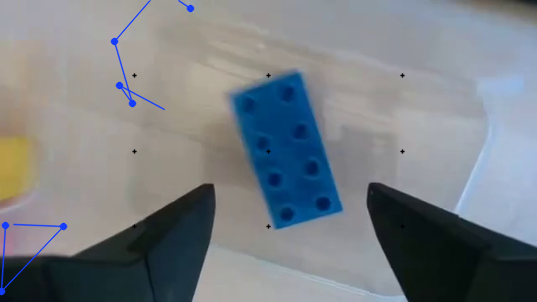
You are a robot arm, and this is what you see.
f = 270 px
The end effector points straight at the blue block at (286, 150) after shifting 0.2 centimeters left and 1.5 centimeters up.
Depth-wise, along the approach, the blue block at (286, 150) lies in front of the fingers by 1.1 centimeters.
